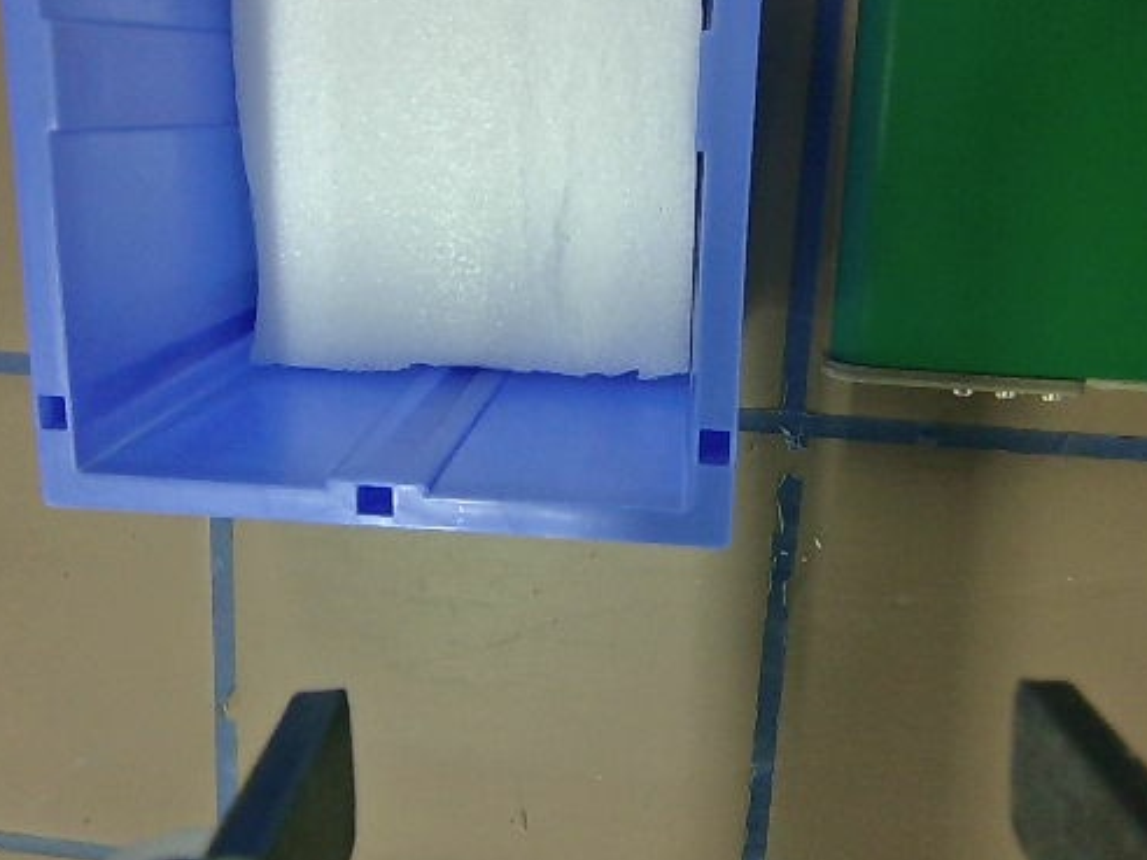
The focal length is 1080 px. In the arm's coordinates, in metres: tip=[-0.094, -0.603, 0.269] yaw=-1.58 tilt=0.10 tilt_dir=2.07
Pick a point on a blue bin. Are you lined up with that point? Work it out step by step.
Blue bin: pixel (159, 418)
Going straight down, the gripper lands at: (683, 445)
Gap right in the image ≈ -0.172 m
Gap up in the image ≈ -0.002 m
Image right, in the arm's axes = (cos(yaw), sin(yaw)) = (cos(-1.58), sin(-1.58)) = (-0.009, -1.000)
Image up, in the arm's axes = (-sin(yaw), cos(yaw)) = (1.000, -0.009)
Move = gap right * image right + gap up * image up = -0.172 * (-0.009, -1.000) + (-0.002) * (1.000, -0.009) = (0.000, 0.172) m
New position = tip + move = (-0.094, -0.603) + (0.000, 0.172) = (-0.094, -0.431) m
Distance to move = sqrt(0.000^2 + 0.172^2) = 0.172 m
Lined up (within 0.02 m)? 0.172 >= 0.02, so no
